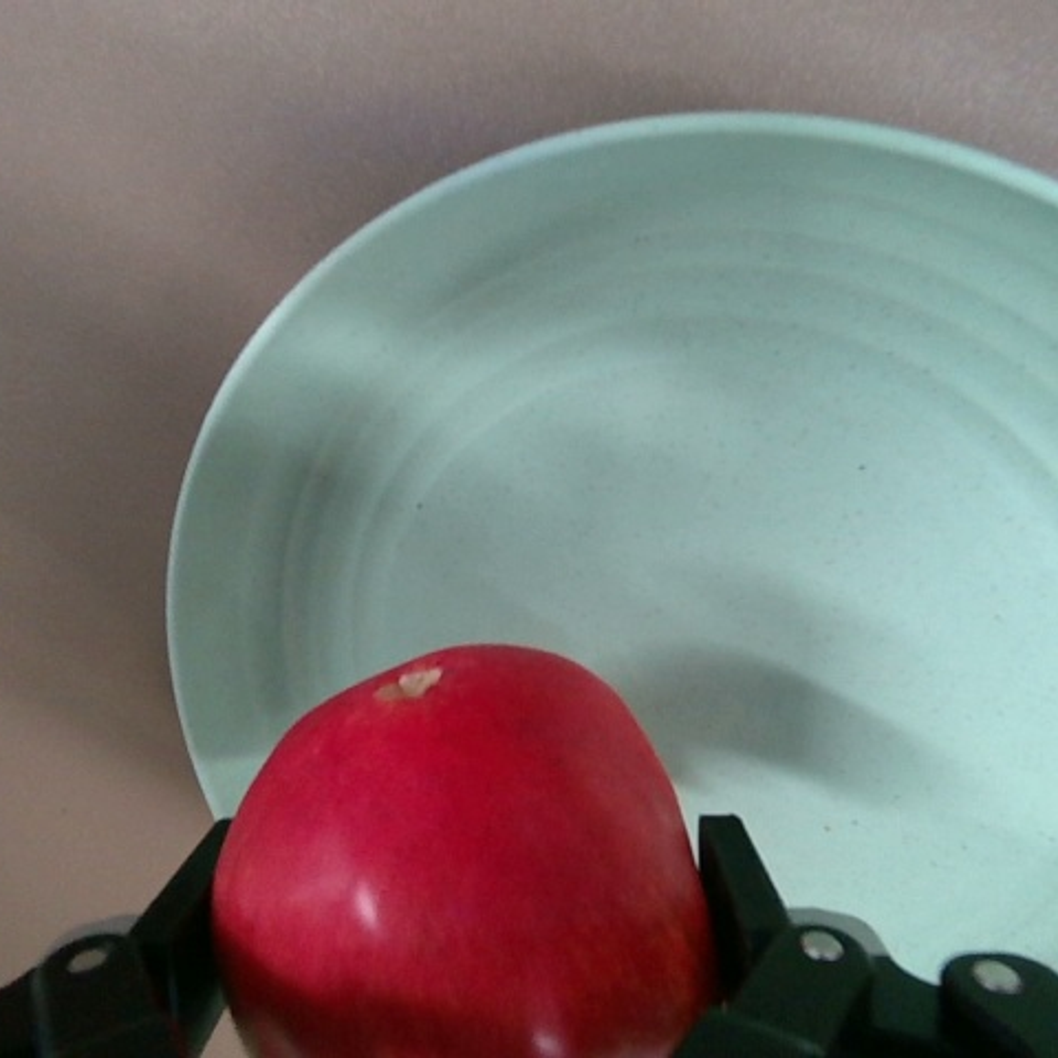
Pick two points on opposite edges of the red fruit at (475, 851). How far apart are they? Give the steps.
True size: about 6.7 cm
Edge pixels: (223, 851), (691, 851)
Size in the image = 691 - 223 = 468 px
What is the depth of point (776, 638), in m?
0.169
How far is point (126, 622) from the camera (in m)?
0.227
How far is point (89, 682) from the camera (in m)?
0.239
